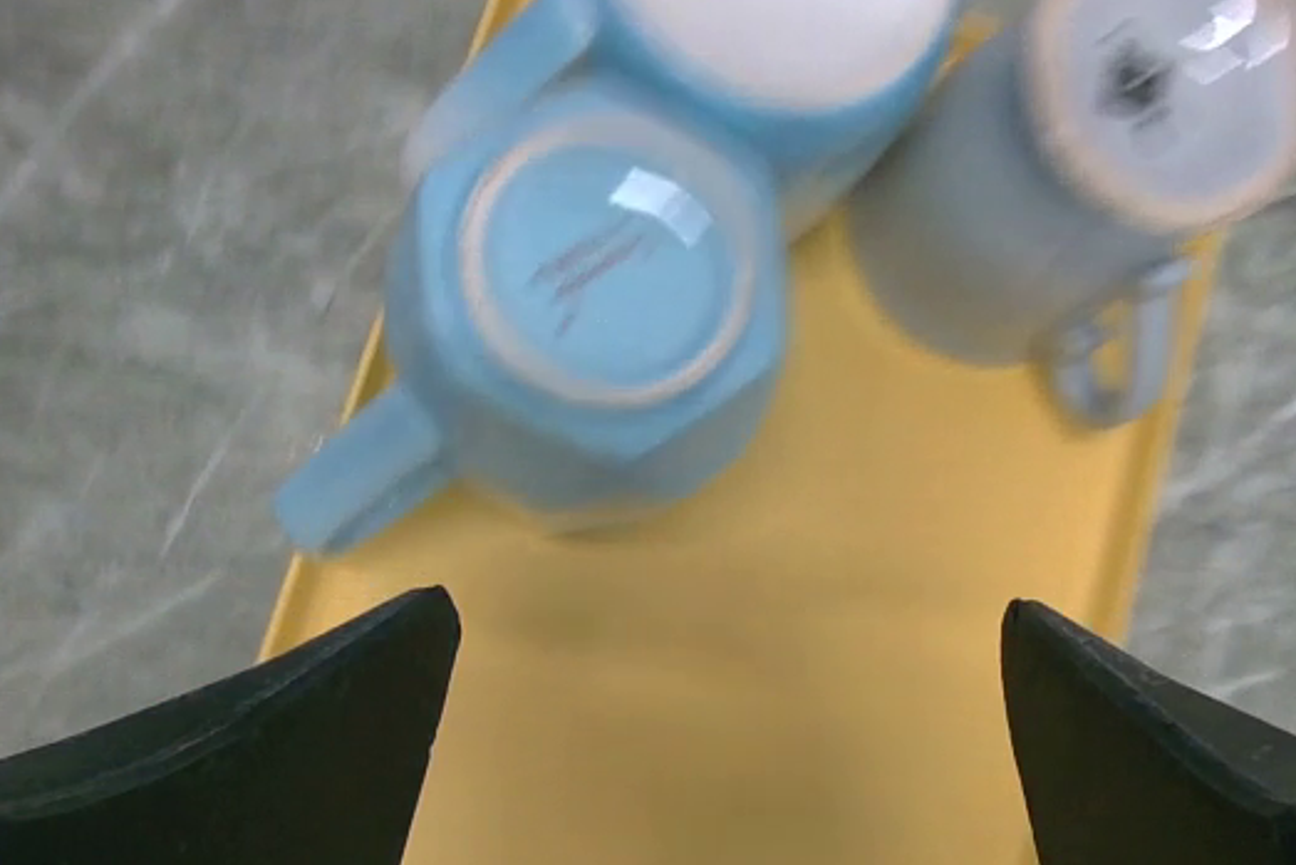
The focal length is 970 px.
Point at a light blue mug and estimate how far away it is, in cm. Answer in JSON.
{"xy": [791, 26], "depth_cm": 18.6}
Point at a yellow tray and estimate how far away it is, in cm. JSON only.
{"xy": [719, 846], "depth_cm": 26.4}
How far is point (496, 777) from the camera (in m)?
0.25
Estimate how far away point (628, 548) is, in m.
0.26
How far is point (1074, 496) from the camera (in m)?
0.29
